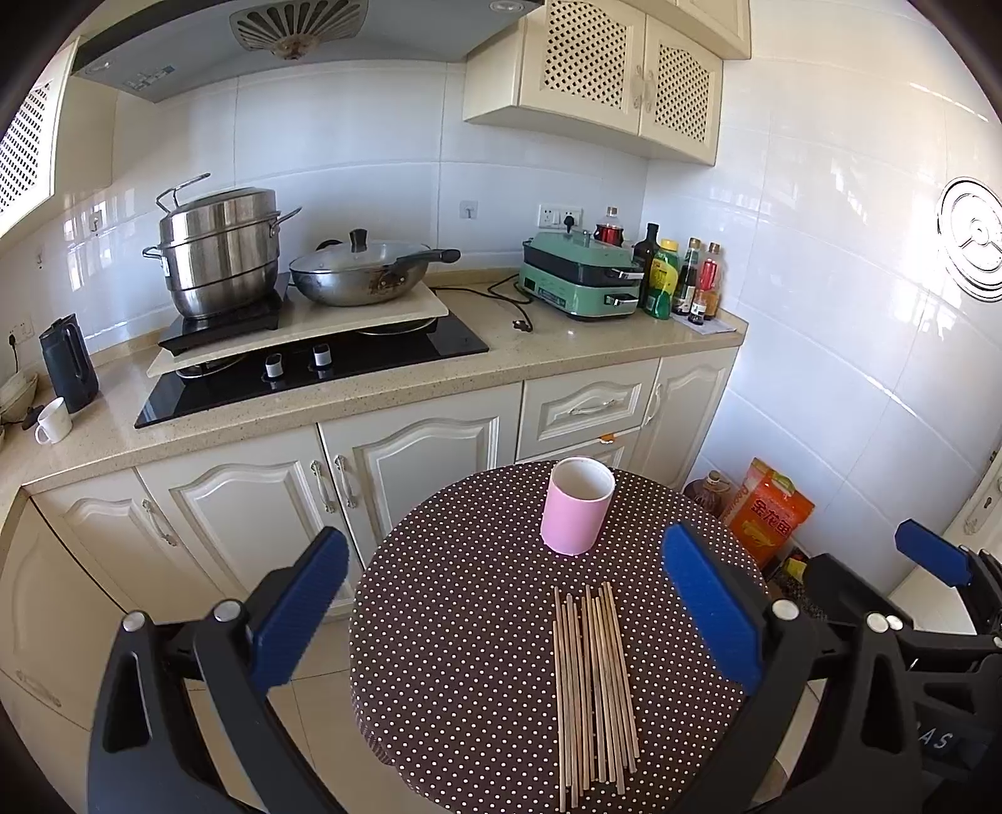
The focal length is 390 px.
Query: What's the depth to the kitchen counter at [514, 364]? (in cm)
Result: 74.1
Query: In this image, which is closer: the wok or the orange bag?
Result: wok
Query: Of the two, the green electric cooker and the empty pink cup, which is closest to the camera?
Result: empty pink cup
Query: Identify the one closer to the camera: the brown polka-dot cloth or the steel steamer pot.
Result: brown polka-dot cloth
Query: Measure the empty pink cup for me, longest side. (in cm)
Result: 13.4
